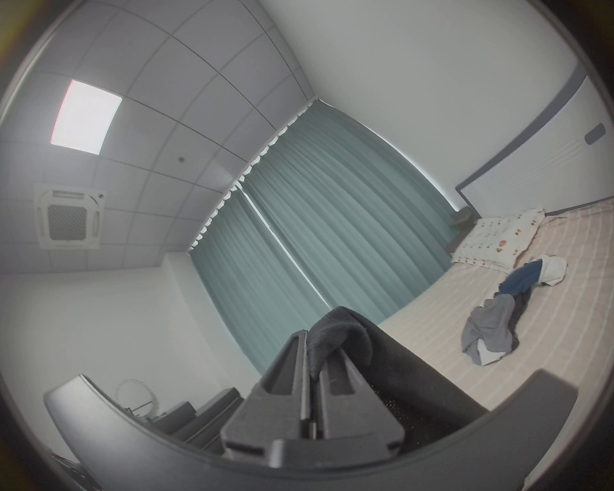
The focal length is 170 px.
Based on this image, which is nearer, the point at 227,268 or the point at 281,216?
the point at 281,216

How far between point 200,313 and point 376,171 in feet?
10.070

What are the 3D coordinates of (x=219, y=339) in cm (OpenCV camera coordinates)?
(-130.8, 140.8, 211.1)

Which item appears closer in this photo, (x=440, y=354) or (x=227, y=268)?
(x=440, y=354)

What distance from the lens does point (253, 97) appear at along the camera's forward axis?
1.398m

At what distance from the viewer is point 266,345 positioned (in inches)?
81.97

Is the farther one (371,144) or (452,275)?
(371,144)

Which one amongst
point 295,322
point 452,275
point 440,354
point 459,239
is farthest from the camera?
point 295,322

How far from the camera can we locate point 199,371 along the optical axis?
1763mm

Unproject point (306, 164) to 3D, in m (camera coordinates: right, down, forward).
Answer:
(-0.004, -0.999, 1.904)

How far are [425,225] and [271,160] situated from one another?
203.8cm

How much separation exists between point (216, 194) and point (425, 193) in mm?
2711

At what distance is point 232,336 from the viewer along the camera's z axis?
7.591ft

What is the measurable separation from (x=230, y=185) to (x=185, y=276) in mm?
1684

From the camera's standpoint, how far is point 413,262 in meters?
1.483

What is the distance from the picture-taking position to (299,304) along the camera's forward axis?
75.37 inches

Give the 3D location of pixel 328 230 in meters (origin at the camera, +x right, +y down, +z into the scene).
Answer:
(0.245, -0.170, 1.799)

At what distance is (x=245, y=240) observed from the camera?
221.6cm

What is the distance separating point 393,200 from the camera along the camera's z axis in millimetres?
1560

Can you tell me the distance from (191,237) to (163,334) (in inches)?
64.85

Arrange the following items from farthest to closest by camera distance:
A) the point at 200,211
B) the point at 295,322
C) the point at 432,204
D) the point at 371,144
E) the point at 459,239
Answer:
the point at 200,211 > the point at 295,322 > the point at 371,144 > the point at 432,204 > the point at 459,239

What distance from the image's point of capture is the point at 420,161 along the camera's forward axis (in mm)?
1313

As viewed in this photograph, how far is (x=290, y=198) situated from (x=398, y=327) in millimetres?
1726
